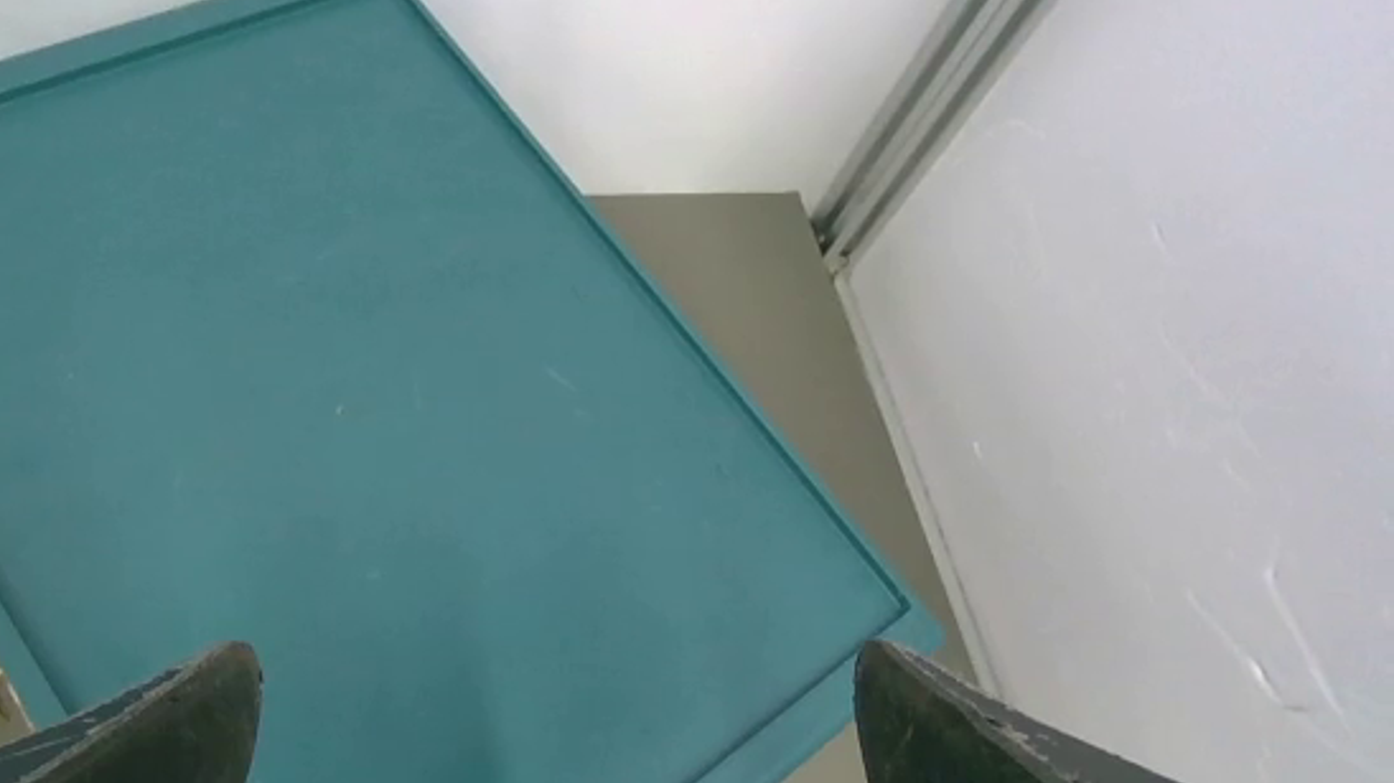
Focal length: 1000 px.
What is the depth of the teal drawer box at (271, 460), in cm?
32.2
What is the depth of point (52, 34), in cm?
42.1
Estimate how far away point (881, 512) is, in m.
0.529
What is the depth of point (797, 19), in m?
0.496
